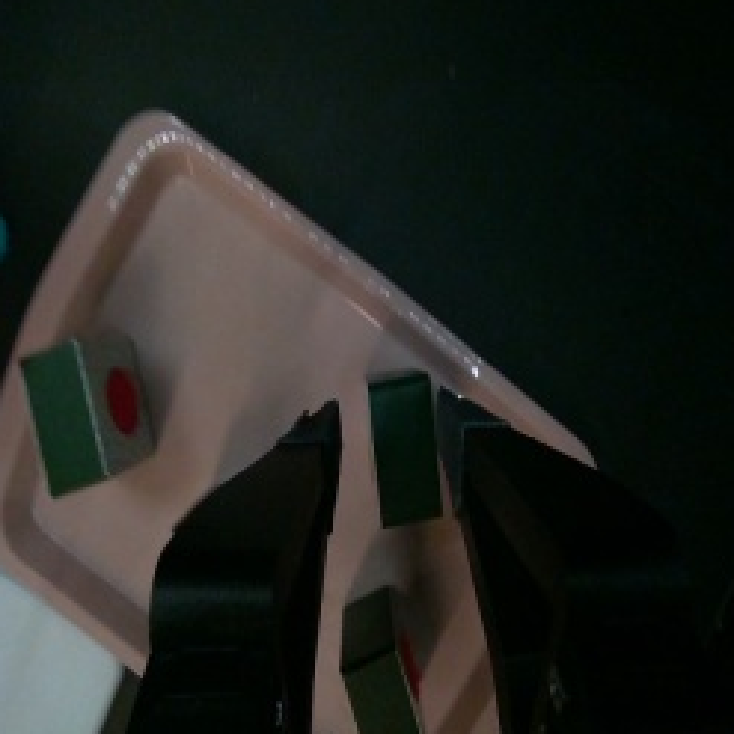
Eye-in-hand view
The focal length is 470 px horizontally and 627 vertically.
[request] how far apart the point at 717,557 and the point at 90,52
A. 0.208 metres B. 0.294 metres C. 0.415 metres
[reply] B. 0.294 metres
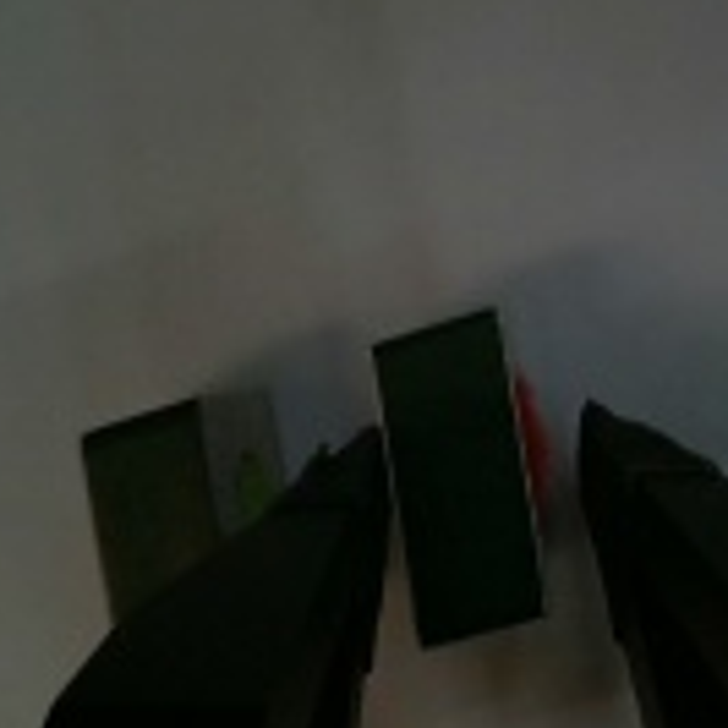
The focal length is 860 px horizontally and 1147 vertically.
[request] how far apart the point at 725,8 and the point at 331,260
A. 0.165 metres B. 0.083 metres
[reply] B. 0.083 metres
